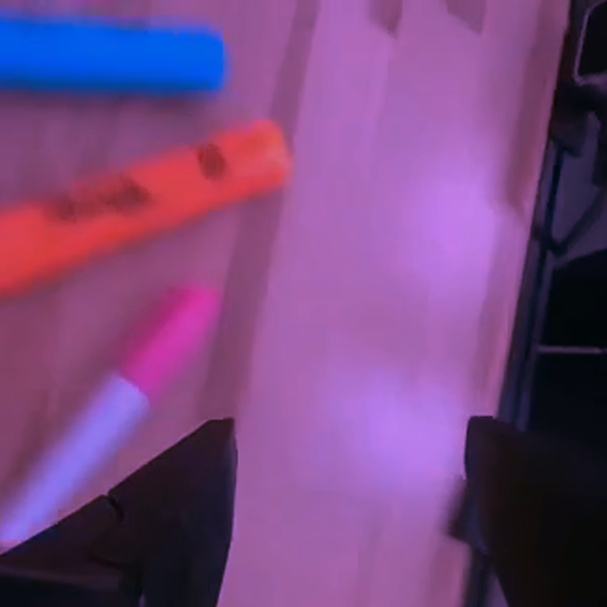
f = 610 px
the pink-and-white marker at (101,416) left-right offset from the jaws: 2.7 inches left
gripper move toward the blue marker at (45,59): 2.9 inches left, 2.8 inches up, 2.7 inches forward
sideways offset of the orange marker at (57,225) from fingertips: 3.0 inches left
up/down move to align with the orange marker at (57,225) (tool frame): 1.2 inches up
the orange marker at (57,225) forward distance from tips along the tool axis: 2.6 inches
